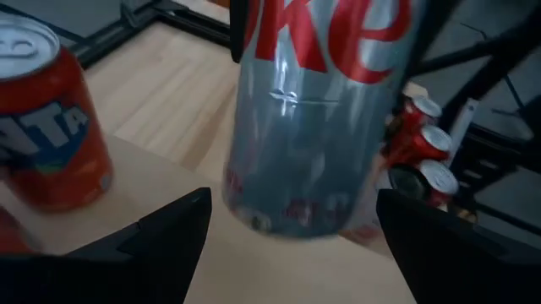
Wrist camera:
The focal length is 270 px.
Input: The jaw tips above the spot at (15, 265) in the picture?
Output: Yes.
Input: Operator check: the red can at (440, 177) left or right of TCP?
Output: Easy: right.
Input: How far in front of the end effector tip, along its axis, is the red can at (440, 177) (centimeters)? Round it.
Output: Something like 24 centimeters.
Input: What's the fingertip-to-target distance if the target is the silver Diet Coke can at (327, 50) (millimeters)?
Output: approx 57 millimeters
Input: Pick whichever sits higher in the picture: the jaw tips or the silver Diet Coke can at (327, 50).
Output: The silver Diet Coke can at (327, 50) is higher in the picture.
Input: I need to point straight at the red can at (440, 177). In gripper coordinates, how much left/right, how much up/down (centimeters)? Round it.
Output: It's 22 centimeters to the right and 10 centimeters down.
